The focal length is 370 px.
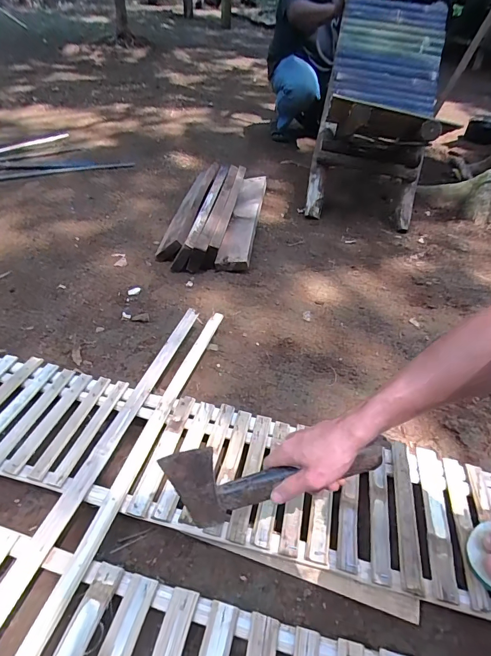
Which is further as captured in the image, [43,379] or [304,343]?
[304,343]

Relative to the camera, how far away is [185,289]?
1049mm

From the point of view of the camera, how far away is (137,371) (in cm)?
79.9

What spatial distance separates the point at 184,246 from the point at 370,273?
1.867 ft

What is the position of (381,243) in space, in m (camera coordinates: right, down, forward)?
(0.485, -0.301, 1.313)

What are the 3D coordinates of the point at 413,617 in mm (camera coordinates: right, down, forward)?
(212, 365, 466)

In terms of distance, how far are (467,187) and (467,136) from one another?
0.768m

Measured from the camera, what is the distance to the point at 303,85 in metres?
1.781

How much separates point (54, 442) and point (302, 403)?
45.0 centimetres

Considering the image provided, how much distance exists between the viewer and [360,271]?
44.96 inches

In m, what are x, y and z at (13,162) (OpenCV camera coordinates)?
(-1.102, -0.781, 1.746)

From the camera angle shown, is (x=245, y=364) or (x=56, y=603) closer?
(x=56, y=603)

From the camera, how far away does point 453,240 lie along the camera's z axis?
4.399 feet

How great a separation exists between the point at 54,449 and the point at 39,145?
1.847m

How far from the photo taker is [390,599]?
0.477 metres

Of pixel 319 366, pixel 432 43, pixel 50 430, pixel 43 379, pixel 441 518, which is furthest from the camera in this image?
pixel 432 43

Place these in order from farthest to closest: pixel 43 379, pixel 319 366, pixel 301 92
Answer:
1. pixel 301 92
2. pixel 319 366
3. pixel 43 379

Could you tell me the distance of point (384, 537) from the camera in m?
0.518

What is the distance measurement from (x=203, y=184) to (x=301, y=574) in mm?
1311

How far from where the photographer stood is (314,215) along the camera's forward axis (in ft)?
4.739

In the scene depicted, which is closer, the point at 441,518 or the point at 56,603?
the point at 56,603

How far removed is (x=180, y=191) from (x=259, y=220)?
48.1 cm

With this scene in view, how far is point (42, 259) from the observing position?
112.4 cm
